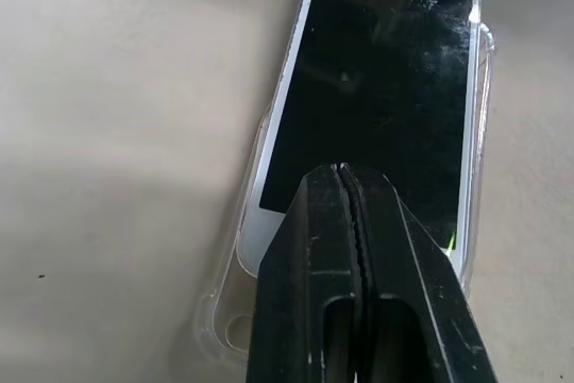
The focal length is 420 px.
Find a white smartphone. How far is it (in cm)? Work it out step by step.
Location: (375, 92)
Opposite edges: (277, 93), (472, 132)
Size in pixels = √((472 − 277)² + (132 − 93)²) = 199 px
Actual size ≈ 5.5 cm
Distance from the camera = focal length × actual size ÷ size in pixels = 420 × 5.5 ÷ 199 = 11.6 cm
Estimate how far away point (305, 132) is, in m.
0.111
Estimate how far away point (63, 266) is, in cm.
9.5
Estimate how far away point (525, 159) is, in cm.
11.7
